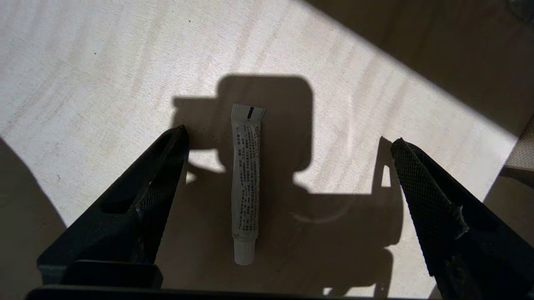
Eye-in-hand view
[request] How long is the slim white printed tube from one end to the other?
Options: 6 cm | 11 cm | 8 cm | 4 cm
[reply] 8 cm
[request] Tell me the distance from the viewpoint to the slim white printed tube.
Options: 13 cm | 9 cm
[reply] 13 cm
